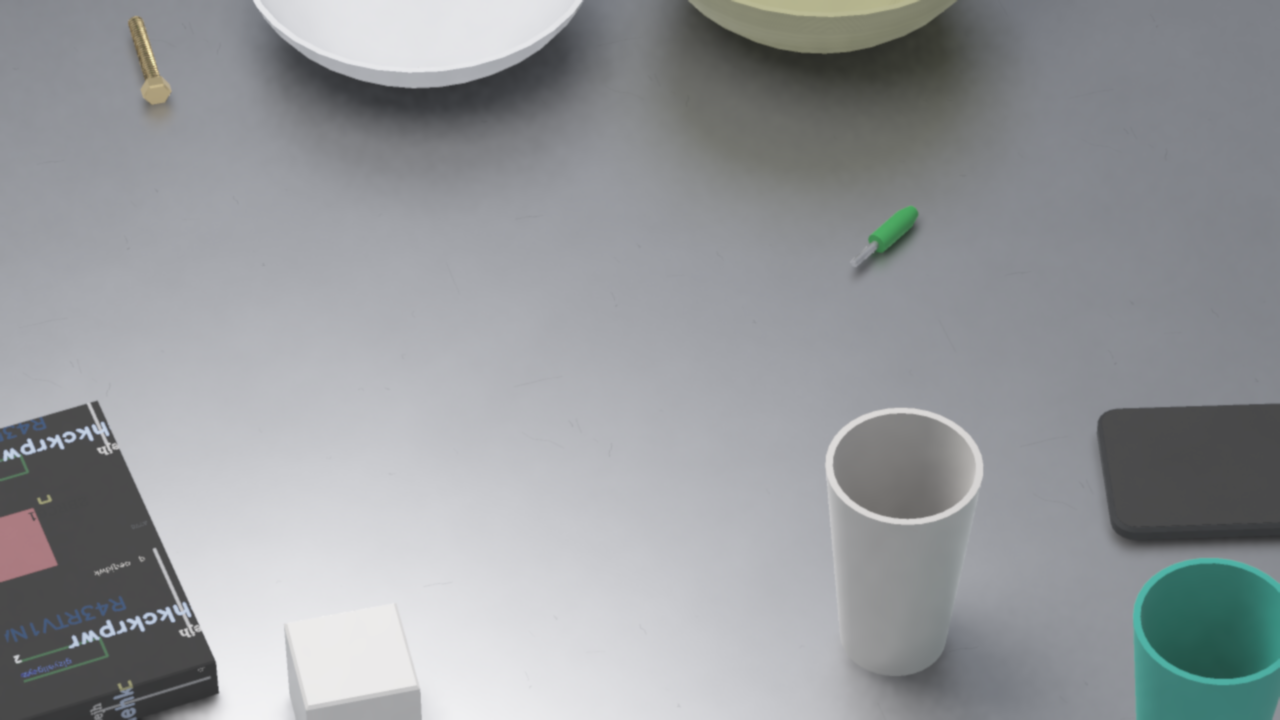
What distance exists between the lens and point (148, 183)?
227.5cm

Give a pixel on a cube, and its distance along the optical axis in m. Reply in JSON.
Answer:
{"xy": [352, 667], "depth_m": 2.002}

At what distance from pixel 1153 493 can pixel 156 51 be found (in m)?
0.56

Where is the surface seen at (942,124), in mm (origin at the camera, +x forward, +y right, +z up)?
(2306, 148, 115)

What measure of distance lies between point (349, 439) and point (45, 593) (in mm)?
172

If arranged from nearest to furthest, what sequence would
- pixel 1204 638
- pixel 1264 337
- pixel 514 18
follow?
pixel 1204 638, pixel 1264 337, pixel 514 18

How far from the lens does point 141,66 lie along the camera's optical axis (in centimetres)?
232.2

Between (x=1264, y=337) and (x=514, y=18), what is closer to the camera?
(x=1264, y=337)

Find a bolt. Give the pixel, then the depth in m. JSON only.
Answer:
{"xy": [148, 64], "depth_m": 2.318}

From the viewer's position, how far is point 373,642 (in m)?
2.01

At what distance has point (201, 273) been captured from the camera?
7.326ft

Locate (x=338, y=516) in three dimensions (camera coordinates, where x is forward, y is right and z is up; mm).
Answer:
(2127, -136, -71)

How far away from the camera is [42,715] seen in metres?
2.02

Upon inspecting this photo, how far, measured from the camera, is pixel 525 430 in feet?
7.10

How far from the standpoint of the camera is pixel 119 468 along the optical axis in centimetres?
211.6

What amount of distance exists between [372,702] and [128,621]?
0.13 meters

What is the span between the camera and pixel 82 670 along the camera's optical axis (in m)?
2.04

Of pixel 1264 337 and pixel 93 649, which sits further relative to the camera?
pixel 1264 337

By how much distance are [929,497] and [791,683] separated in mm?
102
